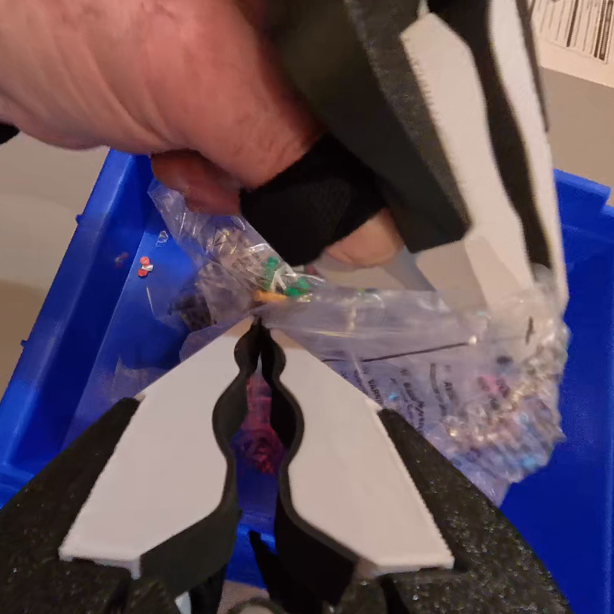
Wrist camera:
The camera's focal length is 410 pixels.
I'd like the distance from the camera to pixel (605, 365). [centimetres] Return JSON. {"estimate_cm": 22.9}
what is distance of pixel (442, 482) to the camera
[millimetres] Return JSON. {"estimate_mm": 76}
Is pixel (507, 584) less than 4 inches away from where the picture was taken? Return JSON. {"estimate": true}
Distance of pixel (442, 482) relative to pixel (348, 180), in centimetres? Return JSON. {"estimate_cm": 6.6}
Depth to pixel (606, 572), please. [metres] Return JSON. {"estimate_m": 0.184}
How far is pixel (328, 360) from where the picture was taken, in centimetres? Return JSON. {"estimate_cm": 14.6}
